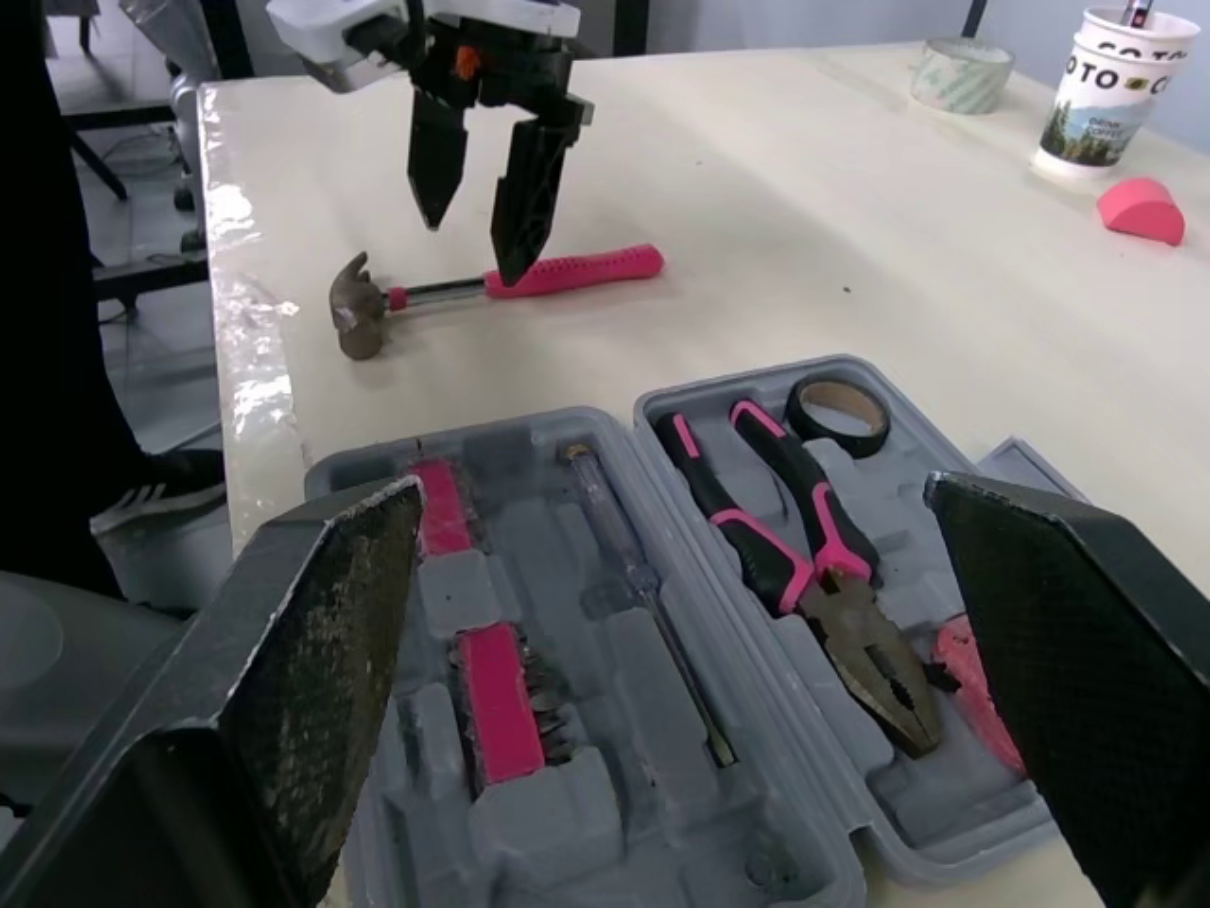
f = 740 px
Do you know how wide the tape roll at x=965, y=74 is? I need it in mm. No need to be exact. 75 mm
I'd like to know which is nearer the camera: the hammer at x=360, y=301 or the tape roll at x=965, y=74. the hammer
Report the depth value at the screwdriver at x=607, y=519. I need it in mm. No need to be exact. 275 mm
